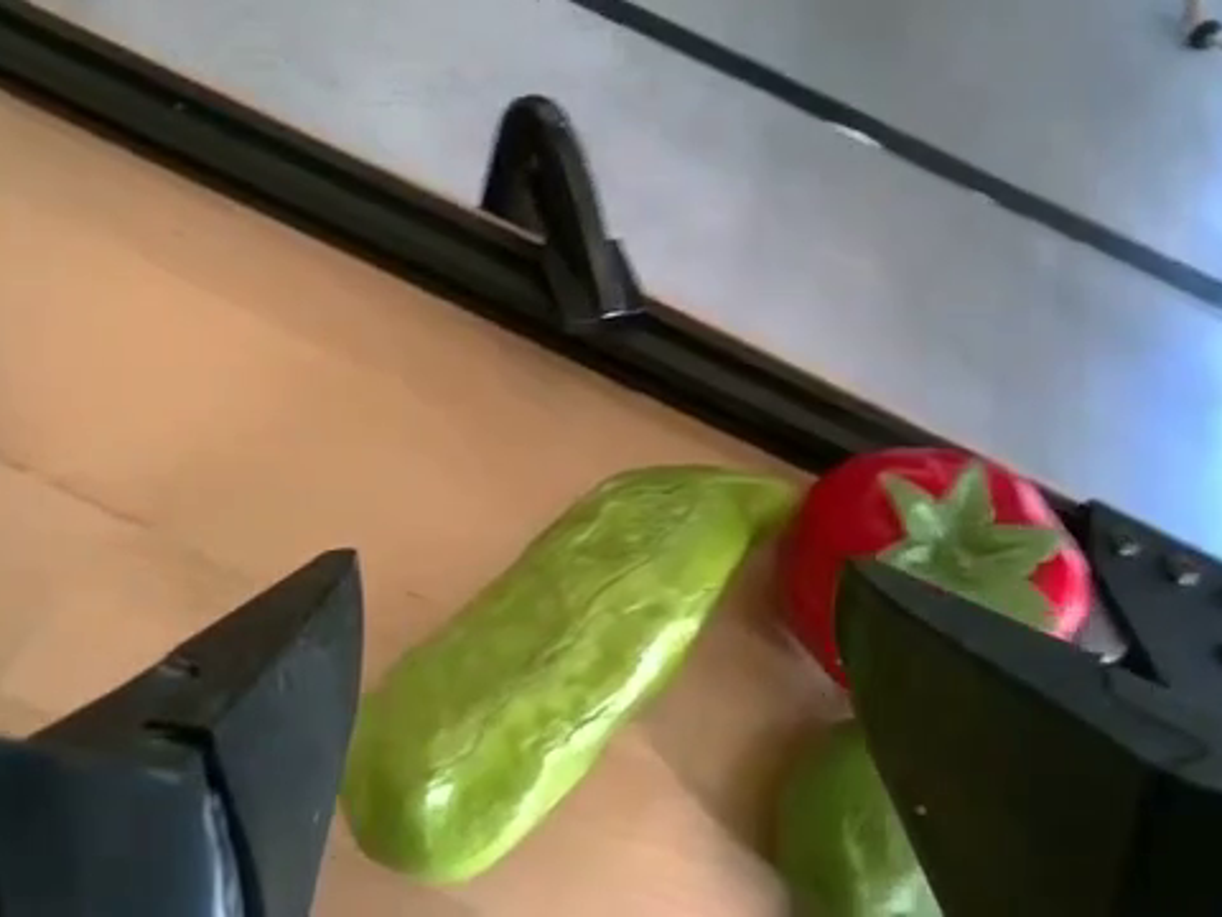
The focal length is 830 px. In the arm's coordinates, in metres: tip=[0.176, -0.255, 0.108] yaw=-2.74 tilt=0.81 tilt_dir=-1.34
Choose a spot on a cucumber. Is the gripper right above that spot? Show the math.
Cucumber: at (553, 655)
Going straight down, the gripper lands at: (521, 694)
Offset right in the picture ≈ 0.008 m
Offset up in the picture ≈ 0.009 m
Picture right, in the arm's axes = (cos(yaw), sin(yaw)) = (cos(-2.74), sin(-2.74)) = (-0.920, -0.391)
Picture up, in the arm's axes = (-sin(yaw), cos(yaw)) = (0.391, -0.920)
Move = offset right * picture right + offset up * picture up = 0.008 * (-0.920, -0.391) + 0.009 * (0.391, -0.920) = (-0.004, -0.011) m
New position = tip + move = (0.176, -0.255) + (-0.004, -0.011) = (0.172, -0.266) m
Length of the move = sqrt((-0.004)^2 + (-0.011)^2) = 0.012 m
Lined up (within 0.02 m)? 0.012 < 0.02, so yes
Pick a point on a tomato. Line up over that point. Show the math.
Tomato: at (935, 551)
Going straight down, the gripper lands at: (521, 694)
Offset right in the picture ≈ 0.098 m
Offset up in the picture ≈ 0.033 m
Picture right, in the arm's axes = (cos(yaw), sin(yaw)) = (cos(-2.74), sin(-2.74)) = (-0.920, -0.391)
Picture up, in the arm's axes = (-sin(yaw), cos(yaw)) = (0.391, -0.920)
Move = offset right * picture right + offset up * picture up = 0.098 * (-0.920, -0.391) + 0.033 * (0.391, -0.920) = (-0.077, -0.069) m
New position = tip + move = (0.176, -0.255) + (-0.077, -0.069) = (0.099, -0.324) m
Length of the move = sqrt((-0.077)^2 + (-0.069)^2) = 0.103 m
Already lined up (within 0.02 m)? 0.103 >= 0.02, so no
